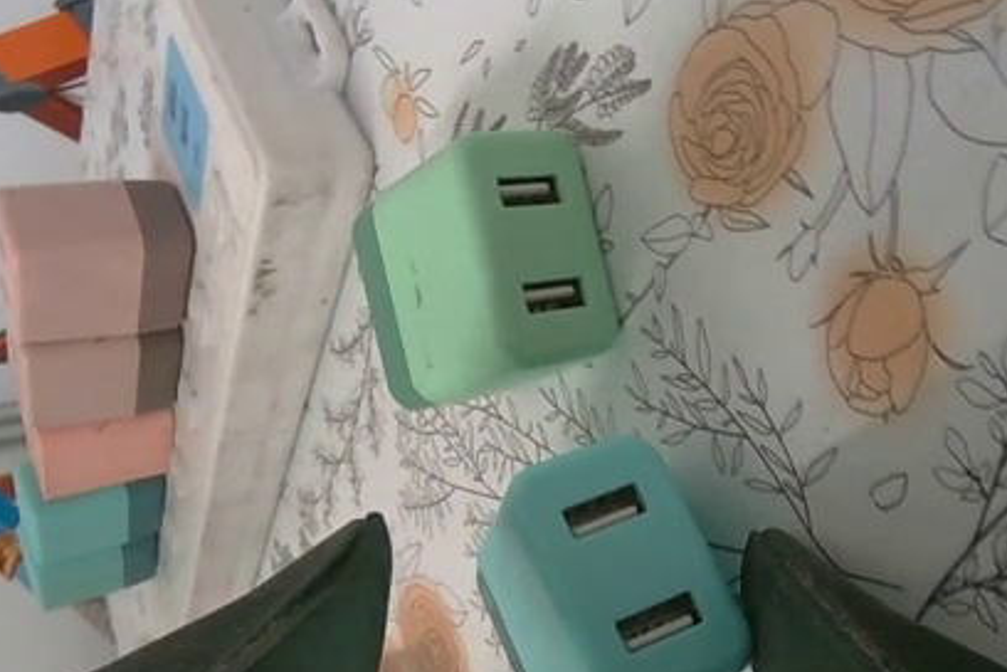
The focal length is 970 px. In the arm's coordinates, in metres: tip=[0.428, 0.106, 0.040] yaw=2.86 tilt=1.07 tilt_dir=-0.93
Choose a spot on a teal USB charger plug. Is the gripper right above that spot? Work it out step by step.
Teal USB charger plug: at (613, 606)
Spot straight below the gripper: (566, 548)
Error right in the picture ≈ 0.014 m
Error up in the picture ≈ -0.004 m
Picture right, in the arm's axes = (cos(yaw), sin(yaw)) = (cos(2.86), sin(2.86)) = (-0.961, 0.278)
Picture up, in the arm's axes = (-sin(yaw), cos(yaw)) = (-0.278, -0.961)
Move = error right · picture right + error up · picture up = 0.014 · (-0.961, 0.278) + (-0.004) · (-0.278, -0.961) = (-0.012, 0.008) m
Target = tip + move = (0.428, 0.106) + (-0.012, 0.008) = (0.416, 0.114) m
Distance to move = √((-0.012)² + 0.008²) = 0.014 m
Lined up (within 0.02 m)? 0.014 < 0.02, so yes
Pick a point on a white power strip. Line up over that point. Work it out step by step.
White power strip: at (267, 156)
Spot straight below the gripper: (566, 548)
Error right in the picture ≈ -0.113 m
Error up in the picture ≈ 0.054 m
Picture right, in the arm's axes = (cos(yaw), sin(yaw)) = (cos(2.86), sin(2.86)) = (-0.961, 0.278)
Picture up, in the arm's axes = (-sin(yaw), cos(yaw)) = (-0.278, -0.961)
Move = error right · picture right + error up · picture up = -0.113 · (-0.961, 0.278) + 0.054 · (-0.278, -0.961) = (0.094, -0.083) m
Target = tip + move = (0.428, 0.106) + (0.094, -0.083) = (0.522, 0.023) m
Distance to move = √(0.094² + (-0.083)²) = 0.125 m
Lined up before moving (within 0.02 m)? 0.125 ≥ 0.02, so no
